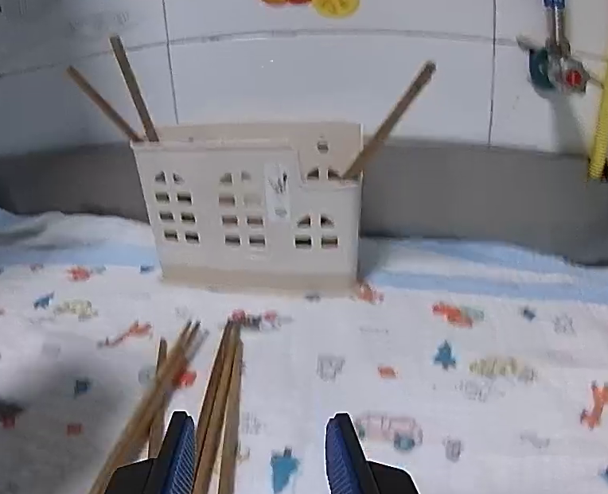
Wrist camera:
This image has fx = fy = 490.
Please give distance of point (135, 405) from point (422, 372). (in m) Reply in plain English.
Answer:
The vector from point (135, 405) to point (422, 372) has a length of 0.209 meters.
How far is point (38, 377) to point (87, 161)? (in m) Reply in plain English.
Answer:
Straight-line distance, point (38, 377) to point (87, 161): 0.274 meters.
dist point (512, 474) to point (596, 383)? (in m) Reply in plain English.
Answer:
The estimated distance from point (596, 383) to point (512, 474) is 0.122 meters.
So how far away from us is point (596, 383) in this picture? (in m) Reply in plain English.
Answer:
The camera is separated from point (596, 383) by 0.319 meters.
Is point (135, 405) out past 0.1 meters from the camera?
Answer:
yes
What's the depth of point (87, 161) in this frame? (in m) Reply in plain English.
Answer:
Point (87, 161) has a depth from the camera of 0.519 meters.
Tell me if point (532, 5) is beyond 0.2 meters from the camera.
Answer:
yes
